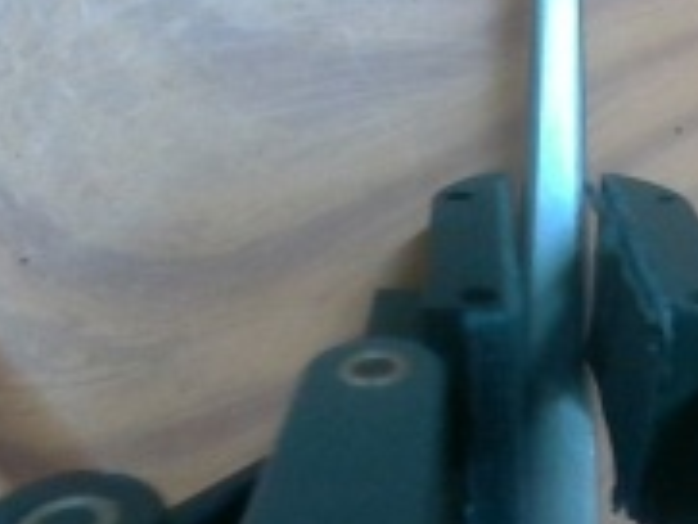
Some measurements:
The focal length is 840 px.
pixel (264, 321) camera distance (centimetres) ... 10.2
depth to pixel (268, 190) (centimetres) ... 10.3
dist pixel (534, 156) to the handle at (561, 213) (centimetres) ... 0.8
